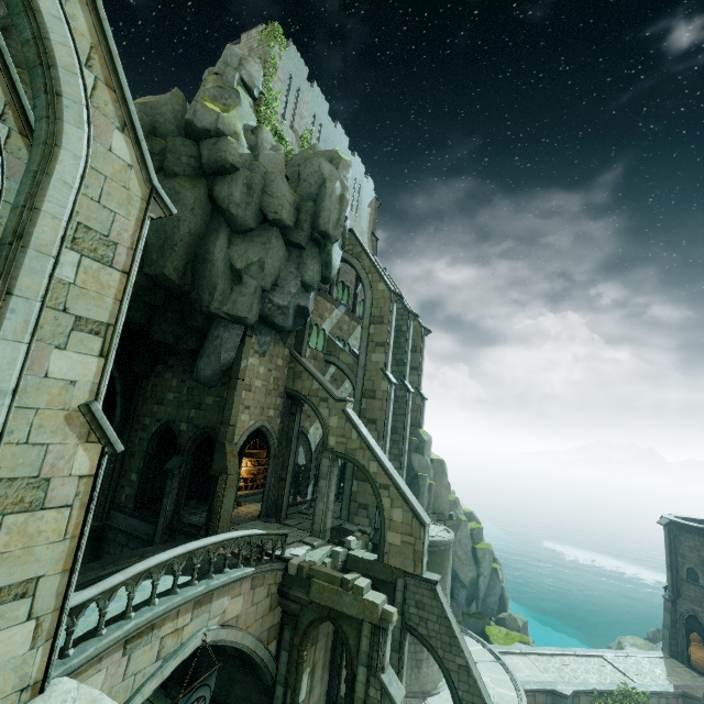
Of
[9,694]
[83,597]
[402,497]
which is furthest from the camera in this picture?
[402,497]

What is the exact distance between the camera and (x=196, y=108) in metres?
17.9

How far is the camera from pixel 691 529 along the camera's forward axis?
87.7ft

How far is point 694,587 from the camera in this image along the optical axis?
26.1 m

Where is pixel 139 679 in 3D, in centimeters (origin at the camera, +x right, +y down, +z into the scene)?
(-579, 890, 957)

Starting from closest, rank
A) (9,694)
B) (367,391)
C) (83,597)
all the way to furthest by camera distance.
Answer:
(9,694), (83,597), (367,391)

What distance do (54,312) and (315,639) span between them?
16.9 metres

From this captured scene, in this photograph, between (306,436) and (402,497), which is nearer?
(402,497)

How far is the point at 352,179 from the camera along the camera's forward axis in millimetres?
33406

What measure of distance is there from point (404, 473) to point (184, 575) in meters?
17.0

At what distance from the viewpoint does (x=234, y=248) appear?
18484 millimetres

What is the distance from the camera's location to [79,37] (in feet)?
25.1

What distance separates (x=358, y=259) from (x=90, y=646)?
2465 cm

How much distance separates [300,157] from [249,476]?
21586mm

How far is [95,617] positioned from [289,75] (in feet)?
101

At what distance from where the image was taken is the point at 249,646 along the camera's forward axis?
1321 cm

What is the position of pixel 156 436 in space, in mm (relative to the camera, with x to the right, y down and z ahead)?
(-11484, 4949, 20703)

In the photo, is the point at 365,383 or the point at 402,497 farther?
the point at 365,383

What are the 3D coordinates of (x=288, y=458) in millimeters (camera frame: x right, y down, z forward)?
(-3807, 6389, 21188)

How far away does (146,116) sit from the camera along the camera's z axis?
19922 mm

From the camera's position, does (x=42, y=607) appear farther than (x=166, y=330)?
No

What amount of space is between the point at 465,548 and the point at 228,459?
23.3 metres

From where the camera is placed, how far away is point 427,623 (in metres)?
15.8
